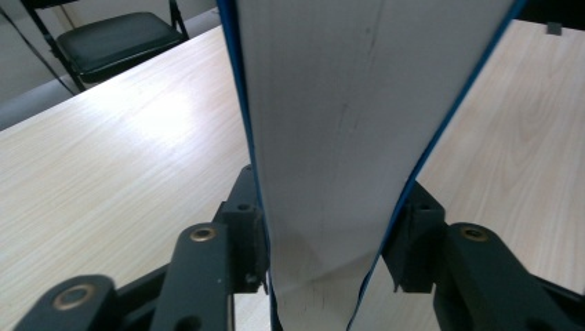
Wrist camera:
(1) Which one is closer up, the point at (202, 232) or the point at (95, 316)?
Solution: The point at (95, 316)
(2) Which of the point at (169, 128) and the page block @ (331, 138) is at the greater distance from the camera?
Solution: The point at (169, 128)
(3) What distance is the point at (366, 191) from the camera at?
Solution: About 0.069 m
(4) Tell me the distance between the point at (202, 232) and the point at (93, 297).
Solution: About 0.024 m
(5) i need the depth for the point at (220, 192)
Solution: About 0.297 m
